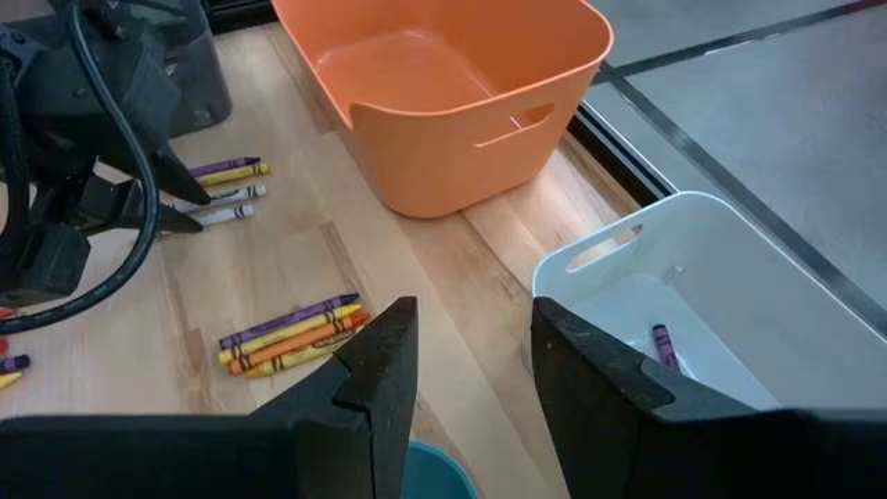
forward reach from the fingertips to the teal bin seen at 435,477 - 4.8 centimeters
the yellow crayon seen at 257,344 lateral position vs fingertips - left 12.7 centimeters
in-hand camera vertical offset from the tool axis to the teal bin seen at 435,477 - down 10.1 centimeters
fingertip centering move for the white bin seen at 771,340 - right 18.5 centimeters / down 8.8 centimeters
the white bin seen at 771,340 distance along gripper axis - 13.3 centimeters
side offset from the fingertips to the purple crayon seen at 343,300 - left 7.7 centimeters
